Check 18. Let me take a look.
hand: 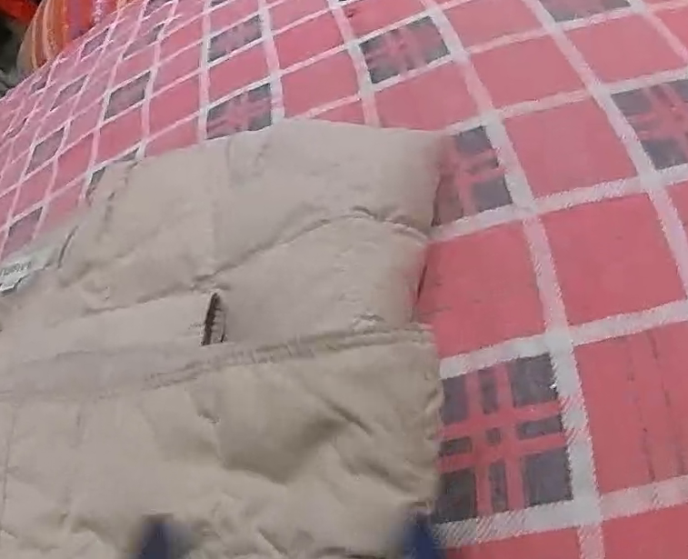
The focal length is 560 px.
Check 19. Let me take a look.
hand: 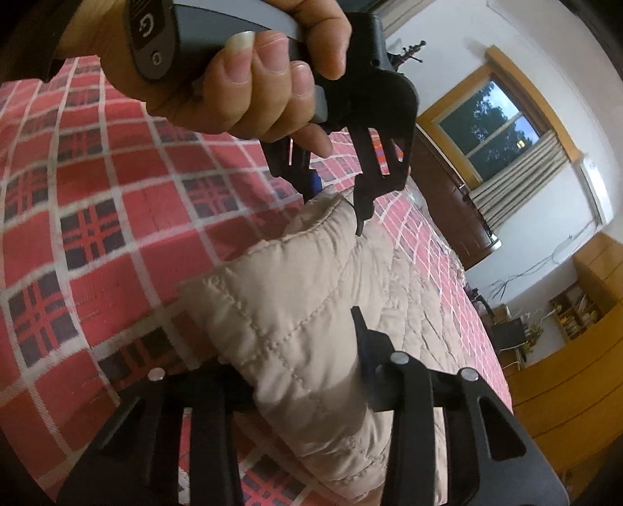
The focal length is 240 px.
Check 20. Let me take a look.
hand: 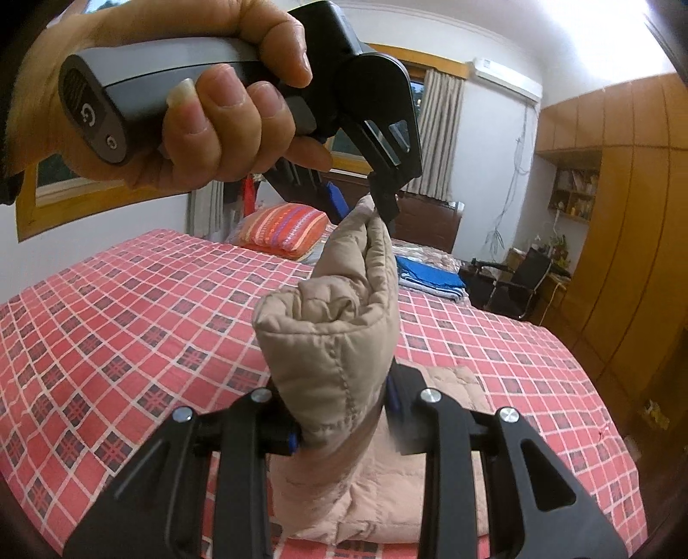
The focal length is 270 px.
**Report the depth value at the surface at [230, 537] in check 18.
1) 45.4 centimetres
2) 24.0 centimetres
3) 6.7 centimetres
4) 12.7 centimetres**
4)

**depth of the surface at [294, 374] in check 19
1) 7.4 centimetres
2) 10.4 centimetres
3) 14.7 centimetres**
1)

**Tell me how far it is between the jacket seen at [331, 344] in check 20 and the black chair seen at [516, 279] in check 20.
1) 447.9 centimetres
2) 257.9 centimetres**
2)

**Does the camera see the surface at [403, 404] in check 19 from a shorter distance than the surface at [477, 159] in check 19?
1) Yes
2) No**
1)

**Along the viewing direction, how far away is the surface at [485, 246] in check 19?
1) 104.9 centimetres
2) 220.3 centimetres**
2)

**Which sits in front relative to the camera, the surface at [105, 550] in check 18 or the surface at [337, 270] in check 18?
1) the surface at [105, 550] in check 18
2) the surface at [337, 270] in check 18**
1)

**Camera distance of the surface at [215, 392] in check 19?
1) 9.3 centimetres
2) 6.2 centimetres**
2)

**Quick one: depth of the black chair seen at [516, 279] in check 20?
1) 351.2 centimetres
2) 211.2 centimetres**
2)

